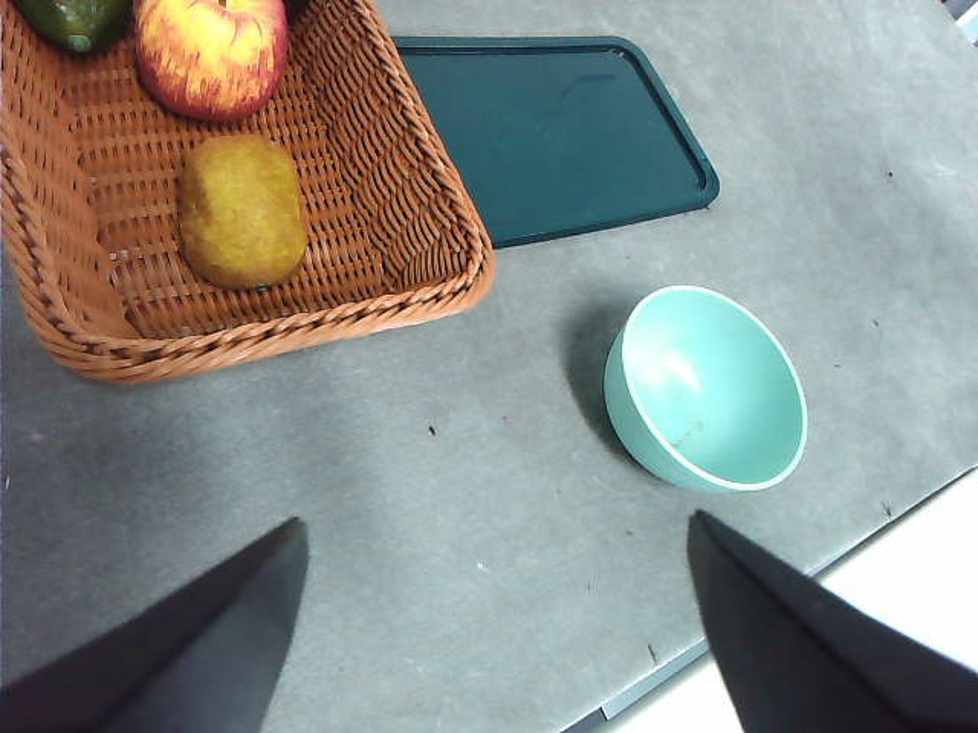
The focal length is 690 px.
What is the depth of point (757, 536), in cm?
41.8
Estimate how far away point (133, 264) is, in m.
0.322
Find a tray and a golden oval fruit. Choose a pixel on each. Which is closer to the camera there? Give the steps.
Tray: pixel (558, 138), depth ~ 49.0 cm
Golden oval fruit: pixel (240, 211), depth ~ 30.2 cm
Depths: 30.2 < 49.0
Closer: golden oval fruit
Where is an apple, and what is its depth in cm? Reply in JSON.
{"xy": [210, 52], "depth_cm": 31.9}
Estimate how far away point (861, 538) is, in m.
0.451
